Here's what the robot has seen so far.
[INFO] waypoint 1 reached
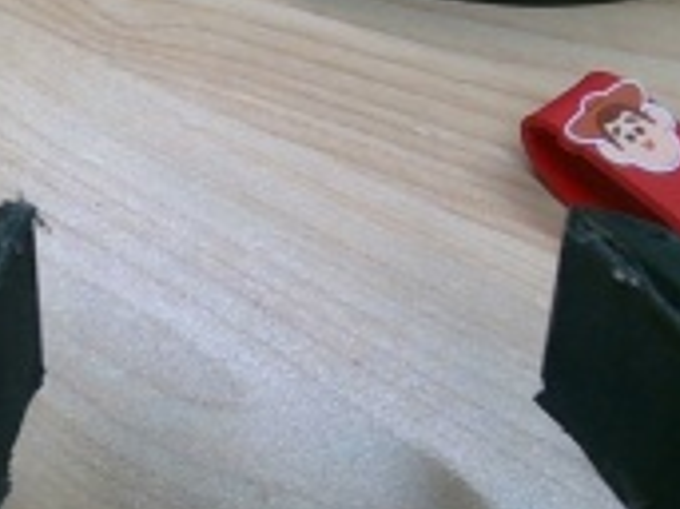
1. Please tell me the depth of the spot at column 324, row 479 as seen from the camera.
4.7 inches
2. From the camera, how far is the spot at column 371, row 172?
5.9 inches
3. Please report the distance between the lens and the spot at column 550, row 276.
5.6 inches
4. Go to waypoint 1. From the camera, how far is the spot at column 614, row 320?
3.5 inches
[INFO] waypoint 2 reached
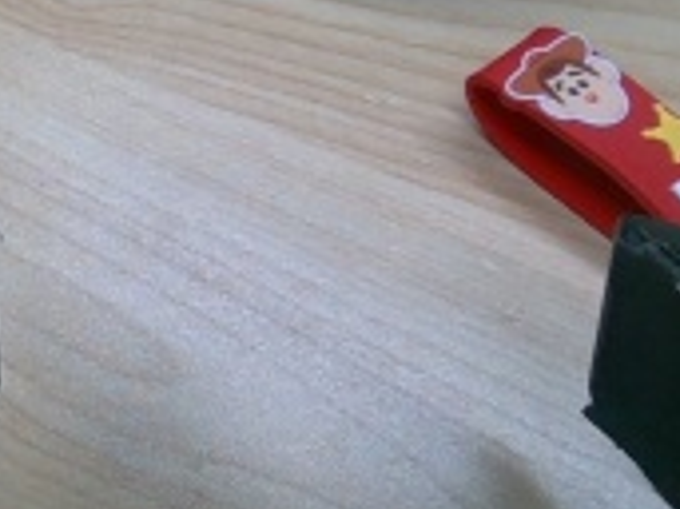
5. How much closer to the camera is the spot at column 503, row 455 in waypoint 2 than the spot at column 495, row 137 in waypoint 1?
1.5 inches
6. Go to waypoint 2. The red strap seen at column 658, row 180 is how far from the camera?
5.2 inches
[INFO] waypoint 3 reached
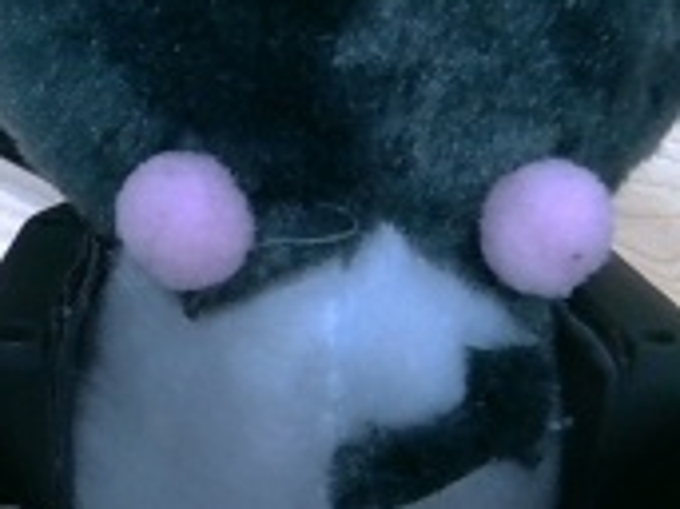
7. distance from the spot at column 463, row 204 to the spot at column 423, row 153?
0.2 inches
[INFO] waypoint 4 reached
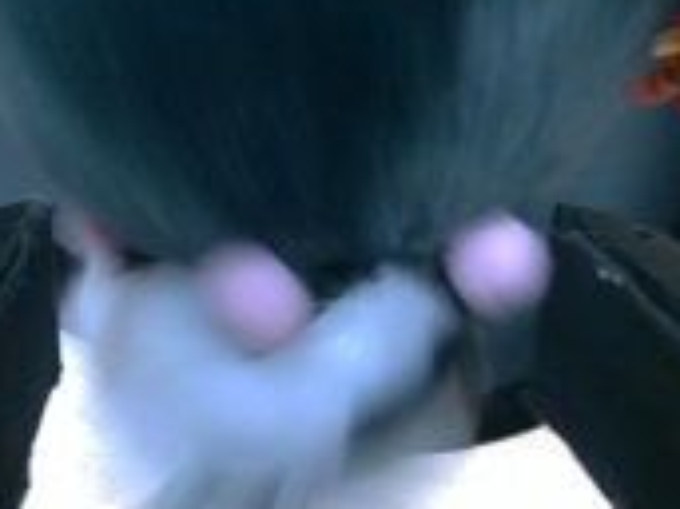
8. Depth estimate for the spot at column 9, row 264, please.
3.3 inches
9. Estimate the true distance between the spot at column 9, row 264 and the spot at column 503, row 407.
5.9 inches
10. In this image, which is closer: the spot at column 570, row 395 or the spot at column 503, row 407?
the spot at column 570, row 395
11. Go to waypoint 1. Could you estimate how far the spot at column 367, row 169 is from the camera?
5.9 inches
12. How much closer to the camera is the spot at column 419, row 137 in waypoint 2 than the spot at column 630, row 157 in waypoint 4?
2.7 inches
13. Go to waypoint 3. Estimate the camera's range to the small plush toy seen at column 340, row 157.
2.6 inches
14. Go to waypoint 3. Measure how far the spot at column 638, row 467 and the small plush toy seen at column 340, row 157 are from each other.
1.6 inches
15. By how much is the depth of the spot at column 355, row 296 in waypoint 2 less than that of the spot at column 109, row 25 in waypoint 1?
1.2 inches
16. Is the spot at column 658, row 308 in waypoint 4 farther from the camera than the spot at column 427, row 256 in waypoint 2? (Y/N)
N
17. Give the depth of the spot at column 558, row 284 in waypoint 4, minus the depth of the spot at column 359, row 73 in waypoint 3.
1.5 inches
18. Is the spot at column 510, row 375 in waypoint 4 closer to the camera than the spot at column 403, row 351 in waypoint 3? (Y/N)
N
